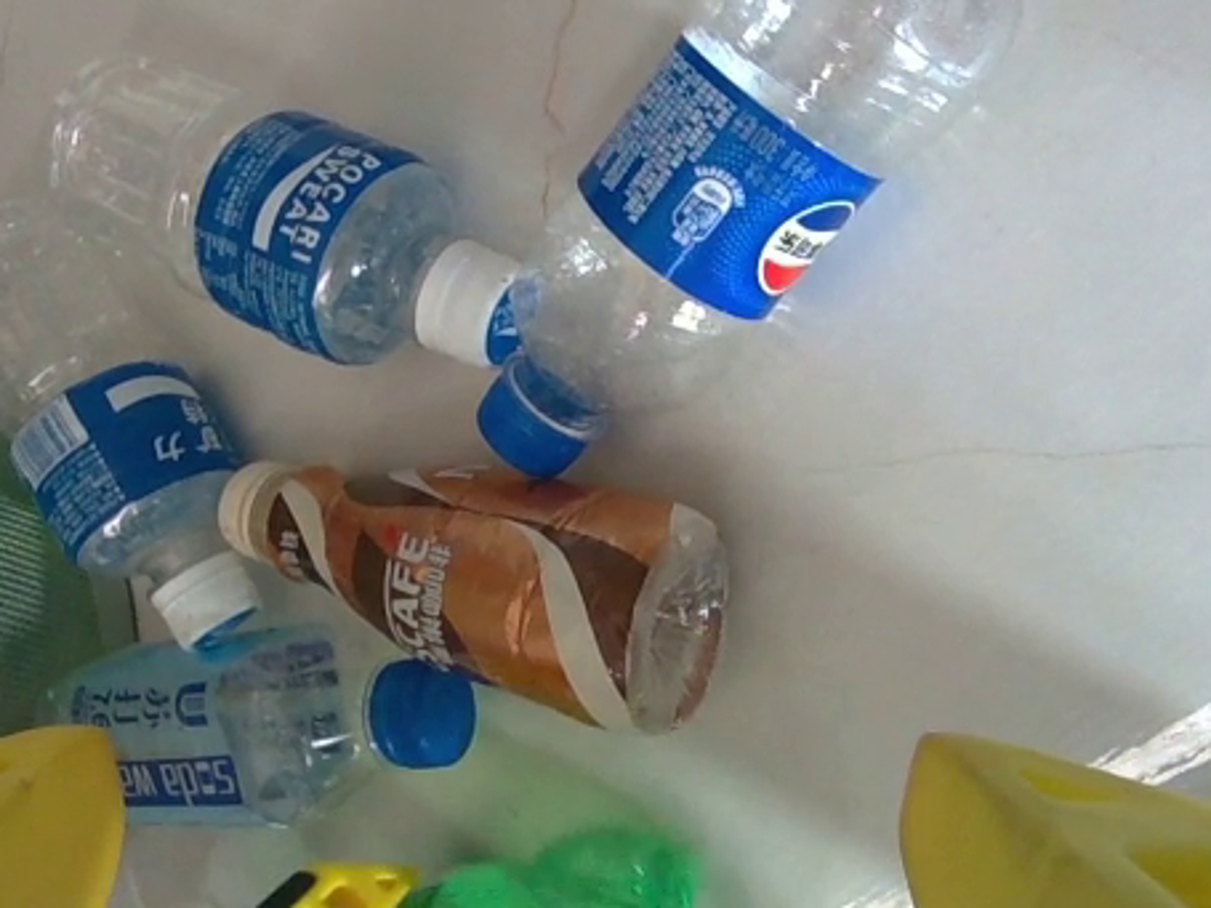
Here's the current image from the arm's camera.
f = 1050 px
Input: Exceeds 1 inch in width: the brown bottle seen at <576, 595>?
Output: Yes.
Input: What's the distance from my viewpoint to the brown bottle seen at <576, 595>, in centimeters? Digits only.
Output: 24.5
